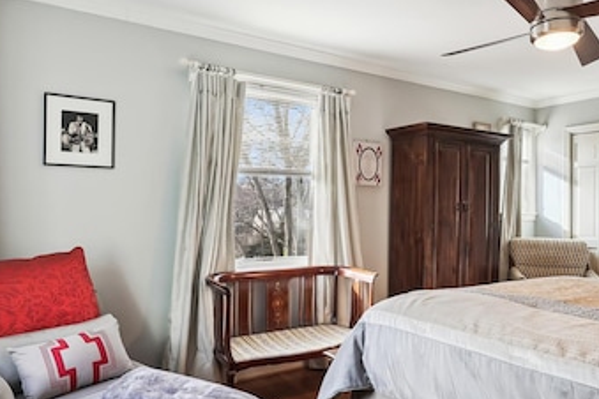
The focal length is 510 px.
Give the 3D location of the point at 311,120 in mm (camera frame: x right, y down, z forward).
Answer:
(115, -609, 3942)

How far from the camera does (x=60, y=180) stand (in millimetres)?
3057

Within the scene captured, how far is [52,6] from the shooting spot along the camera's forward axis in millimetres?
3036

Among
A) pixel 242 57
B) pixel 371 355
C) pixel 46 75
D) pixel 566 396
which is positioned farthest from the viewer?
pixel 242 57

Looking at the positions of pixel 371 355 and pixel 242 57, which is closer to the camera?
pixel 371 355

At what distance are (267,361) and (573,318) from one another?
6.15 feet

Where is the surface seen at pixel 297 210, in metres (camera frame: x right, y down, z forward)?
(0.01, 0.09, 3.91)

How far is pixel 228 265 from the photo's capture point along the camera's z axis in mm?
3428

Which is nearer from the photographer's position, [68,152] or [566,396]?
[566,396]

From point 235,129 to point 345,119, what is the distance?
94 centimetres

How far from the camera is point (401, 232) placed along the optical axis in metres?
4.18

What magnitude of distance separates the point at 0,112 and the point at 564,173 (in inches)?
194

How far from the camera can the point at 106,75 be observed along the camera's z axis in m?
3.18

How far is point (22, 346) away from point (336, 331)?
6.49 feet

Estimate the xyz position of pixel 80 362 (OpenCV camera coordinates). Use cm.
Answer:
(-92, 70, 227)

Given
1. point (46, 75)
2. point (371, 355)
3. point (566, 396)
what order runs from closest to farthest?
point (566, 396), point (371, 355), point (46, 75)

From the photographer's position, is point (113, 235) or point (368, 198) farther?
point (368, 198)

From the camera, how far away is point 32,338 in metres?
2.32

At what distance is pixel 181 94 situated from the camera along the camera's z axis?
3.39 metres

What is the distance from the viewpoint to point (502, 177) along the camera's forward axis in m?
4.98

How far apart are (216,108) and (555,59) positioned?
2.68 metres

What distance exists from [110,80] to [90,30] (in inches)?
11.6

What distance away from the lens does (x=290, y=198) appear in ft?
12.7
